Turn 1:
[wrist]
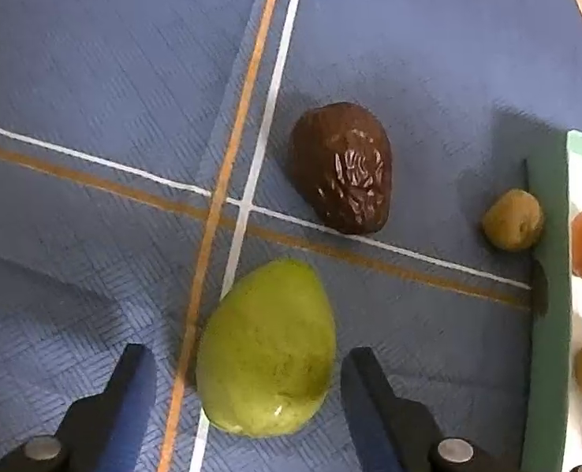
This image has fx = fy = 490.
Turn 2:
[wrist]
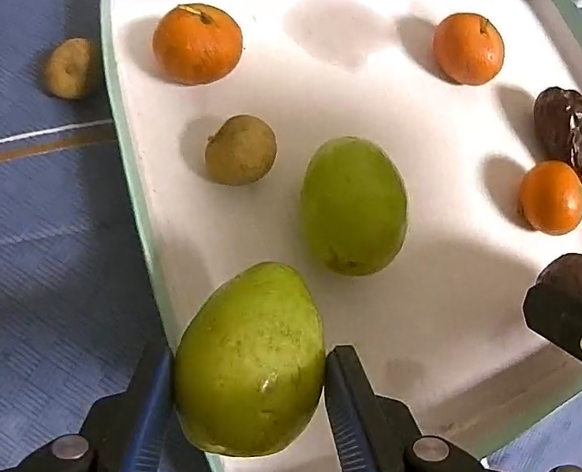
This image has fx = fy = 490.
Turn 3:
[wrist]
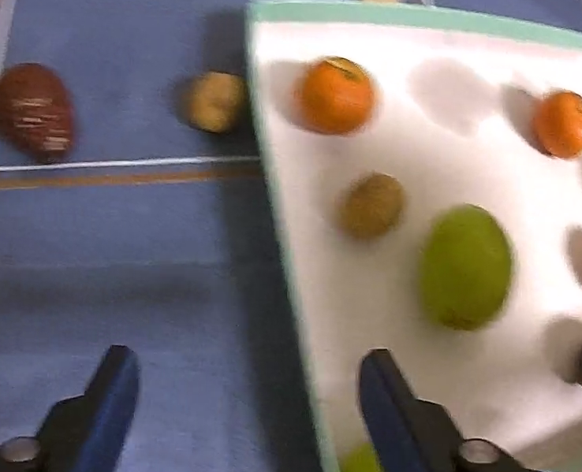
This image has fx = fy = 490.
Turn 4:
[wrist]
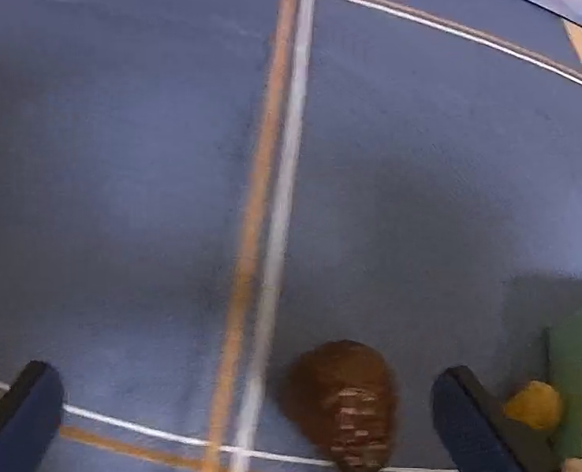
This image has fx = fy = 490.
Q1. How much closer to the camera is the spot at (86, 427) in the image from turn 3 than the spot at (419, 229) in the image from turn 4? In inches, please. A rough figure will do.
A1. 4

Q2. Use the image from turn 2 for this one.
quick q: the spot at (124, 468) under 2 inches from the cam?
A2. no

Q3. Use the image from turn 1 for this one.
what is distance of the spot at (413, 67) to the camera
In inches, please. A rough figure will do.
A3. 8

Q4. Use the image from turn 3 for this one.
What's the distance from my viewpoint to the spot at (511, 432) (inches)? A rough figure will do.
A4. 7

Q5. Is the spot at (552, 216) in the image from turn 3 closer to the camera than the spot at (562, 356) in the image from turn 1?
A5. no

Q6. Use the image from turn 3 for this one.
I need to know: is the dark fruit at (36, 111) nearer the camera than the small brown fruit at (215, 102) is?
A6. yes

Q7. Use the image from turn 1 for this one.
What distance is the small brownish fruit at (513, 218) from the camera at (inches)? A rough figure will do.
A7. 7

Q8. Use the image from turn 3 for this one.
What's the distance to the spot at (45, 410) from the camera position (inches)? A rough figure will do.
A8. 6

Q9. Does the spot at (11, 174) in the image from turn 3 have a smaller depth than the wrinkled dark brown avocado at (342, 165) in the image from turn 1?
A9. no

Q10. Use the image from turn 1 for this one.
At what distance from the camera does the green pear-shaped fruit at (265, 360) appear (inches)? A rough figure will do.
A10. 5

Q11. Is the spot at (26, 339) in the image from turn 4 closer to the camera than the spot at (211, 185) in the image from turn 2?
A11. yes

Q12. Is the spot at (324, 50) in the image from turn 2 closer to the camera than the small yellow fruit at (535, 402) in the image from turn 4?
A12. no

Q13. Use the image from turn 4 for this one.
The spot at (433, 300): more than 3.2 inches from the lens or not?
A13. yes

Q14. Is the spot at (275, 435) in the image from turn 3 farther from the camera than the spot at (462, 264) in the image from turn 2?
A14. no

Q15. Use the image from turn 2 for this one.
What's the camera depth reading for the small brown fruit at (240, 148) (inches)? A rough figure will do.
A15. 7

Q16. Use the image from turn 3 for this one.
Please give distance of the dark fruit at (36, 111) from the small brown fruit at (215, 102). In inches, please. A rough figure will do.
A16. 3

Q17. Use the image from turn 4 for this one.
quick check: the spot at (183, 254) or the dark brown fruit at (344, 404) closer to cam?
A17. dark brown fruit at (344, 404)

